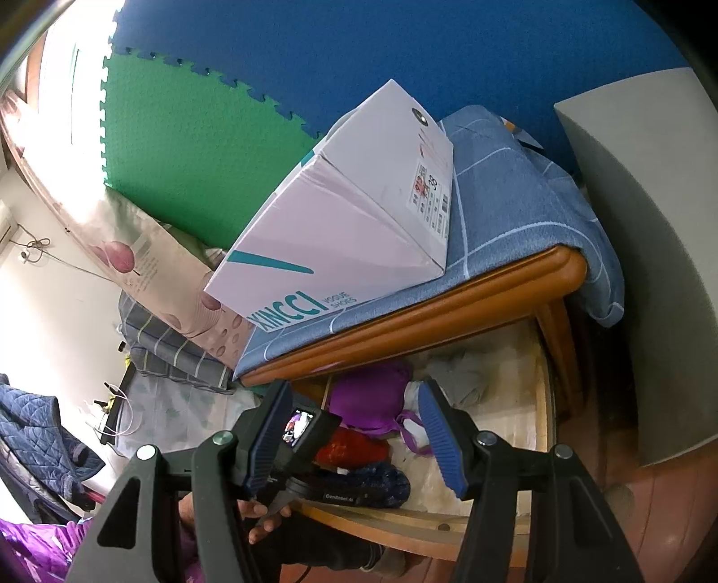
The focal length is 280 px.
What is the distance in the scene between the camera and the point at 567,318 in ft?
0.61

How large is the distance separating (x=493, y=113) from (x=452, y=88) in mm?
83

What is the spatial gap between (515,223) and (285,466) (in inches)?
11.41

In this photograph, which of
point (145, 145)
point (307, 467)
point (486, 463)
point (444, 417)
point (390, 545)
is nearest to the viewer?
point (486, 463)

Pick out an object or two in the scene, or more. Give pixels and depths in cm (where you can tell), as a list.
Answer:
- purple bra (373, 399): 41.3 cm
- drawer (545, 404): 20.3 cm
- white shoe box (341, 224): 16.7 cm
- grey panel (651, 224)
- blue cover (503, 189): 17.6 cm
- navy underwear (382, 485): 31.6 cm

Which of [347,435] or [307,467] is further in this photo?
[347,435]

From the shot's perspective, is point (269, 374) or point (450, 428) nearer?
point (450, 428)

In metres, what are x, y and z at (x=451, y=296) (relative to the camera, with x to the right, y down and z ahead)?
(0.063, -0.009, 0.171)

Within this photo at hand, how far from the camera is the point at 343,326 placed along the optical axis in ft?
0.75

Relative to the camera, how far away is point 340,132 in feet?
0.48

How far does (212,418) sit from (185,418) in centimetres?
13.2

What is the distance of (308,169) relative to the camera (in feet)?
0.45

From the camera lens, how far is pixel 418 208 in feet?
0.59

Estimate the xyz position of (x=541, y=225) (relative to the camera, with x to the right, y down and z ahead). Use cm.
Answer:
(11.2, -5.0, 13.1)

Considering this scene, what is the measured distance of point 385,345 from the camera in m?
0.21

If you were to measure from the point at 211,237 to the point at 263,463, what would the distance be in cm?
98.9

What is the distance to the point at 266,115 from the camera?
1.521 feet

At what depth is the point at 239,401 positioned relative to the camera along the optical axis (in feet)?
3.78
